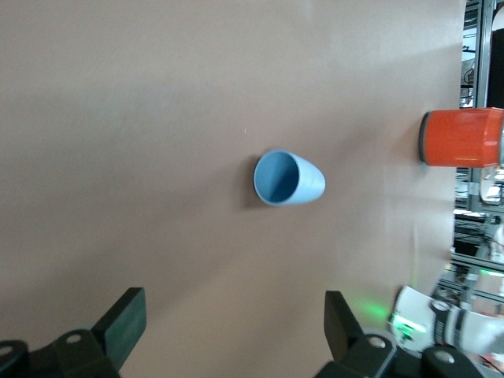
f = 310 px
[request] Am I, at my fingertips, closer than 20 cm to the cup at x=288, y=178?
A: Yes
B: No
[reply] B
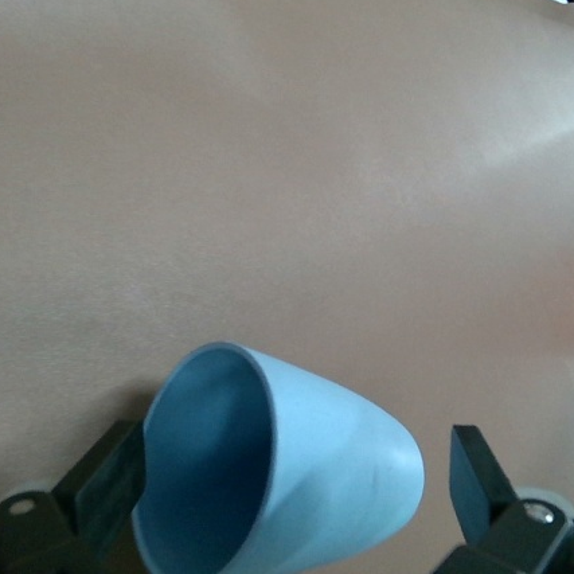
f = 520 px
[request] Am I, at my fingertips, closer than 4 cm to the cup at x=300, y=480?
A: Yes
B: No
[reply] A
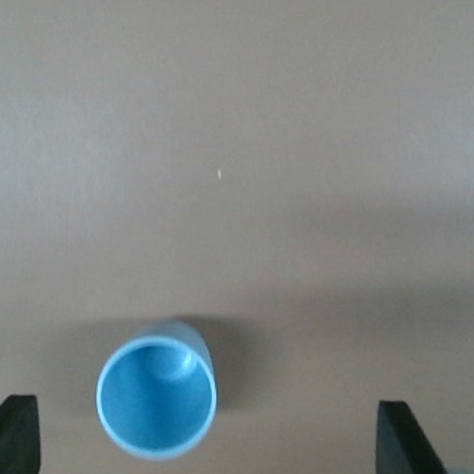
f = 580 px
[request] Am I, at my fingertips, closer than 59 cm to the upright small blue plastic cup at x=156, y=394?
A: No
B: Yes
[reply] B
